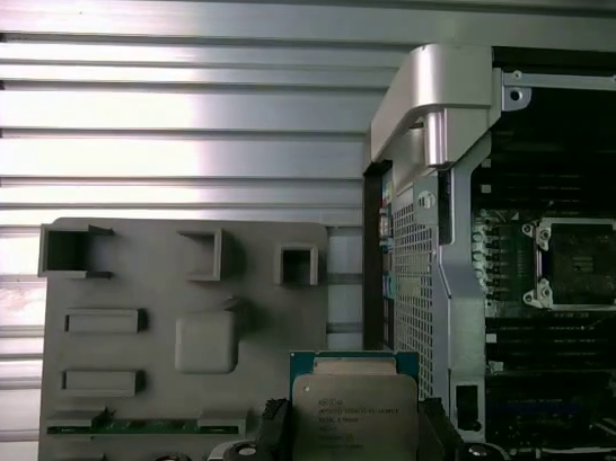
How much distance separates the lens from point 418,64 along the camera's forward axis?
0.212 meters

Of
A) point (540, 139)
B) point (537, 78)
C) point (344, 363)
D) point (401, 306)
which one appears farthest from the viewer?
point (540, 139)

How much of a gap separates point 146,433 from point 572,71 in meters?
0.351

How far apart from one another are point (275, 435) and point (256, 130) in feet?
0.948

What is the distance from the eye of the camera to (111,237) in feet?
1.177

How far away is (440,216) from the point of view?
8.57 inches

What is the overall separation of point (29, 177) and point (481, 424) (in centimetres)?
37.1

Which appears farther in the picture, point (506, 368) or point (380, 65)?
point (380, 65)

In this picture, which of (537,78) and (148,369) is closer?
(537,78)

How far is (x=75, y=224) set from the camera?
324 millimetres

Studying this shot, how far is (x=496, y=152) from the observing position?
359 mm

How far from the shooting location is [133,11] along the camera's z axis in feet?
1.248

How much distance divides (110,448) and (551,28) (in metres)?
0.511

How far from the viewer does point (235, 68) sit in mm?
379

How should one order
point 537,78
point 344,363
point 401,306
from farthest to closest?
point 401,306
point 537,78
point 344,363

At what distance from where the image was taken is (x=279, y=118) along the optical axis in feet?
1.230

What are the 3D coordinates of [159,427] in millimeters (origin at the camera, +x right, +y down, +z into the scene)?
(-110, 147, 332)

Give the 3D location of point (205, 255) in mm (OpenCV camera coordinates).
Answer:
(-81, 20, 358)

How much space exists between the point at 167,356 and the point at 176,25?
27.2 centimetres

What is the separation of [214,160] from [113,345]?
0.544 feet

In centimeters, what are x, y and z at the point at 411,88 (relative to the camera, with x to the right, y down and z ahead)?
(5.0, -6.9, 21.7)

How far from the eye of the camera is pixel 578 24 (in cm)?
39.4

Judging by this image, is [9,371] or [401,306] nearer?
[401,306]
